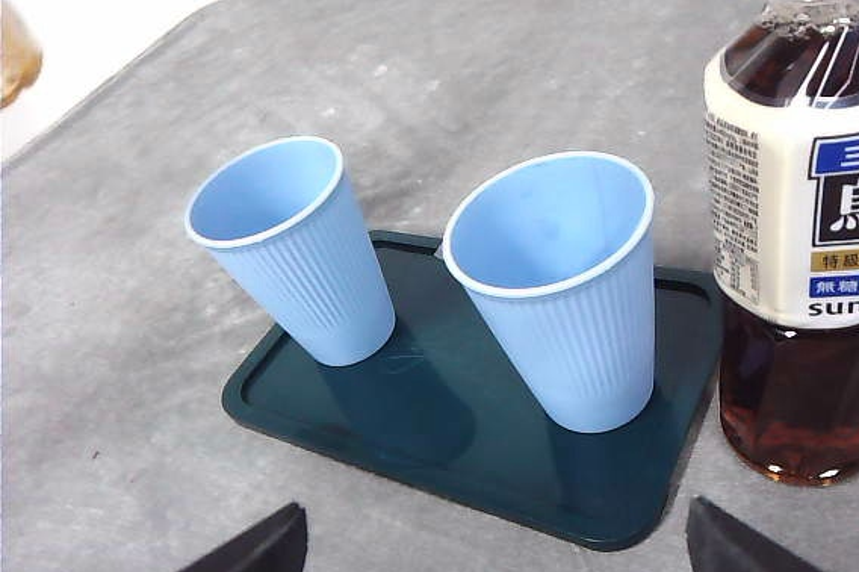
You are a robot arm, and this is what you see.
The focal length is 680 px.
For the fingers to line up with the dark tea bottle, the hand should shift 3 in to the right.
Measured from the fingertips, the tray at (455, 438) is 9 in away.
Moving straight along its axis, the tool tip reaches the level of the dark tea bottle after 3 in.
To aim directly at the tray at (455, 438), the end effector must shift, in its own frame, down.
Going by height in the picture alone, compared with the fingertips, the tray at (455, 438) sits higher.
